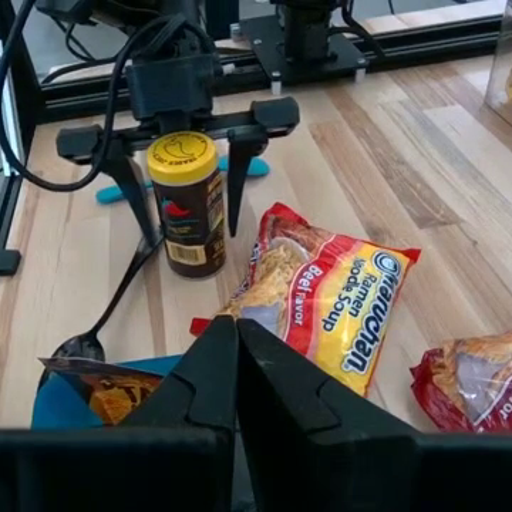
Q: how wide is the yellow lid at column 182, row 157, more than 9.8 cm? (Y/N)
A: N
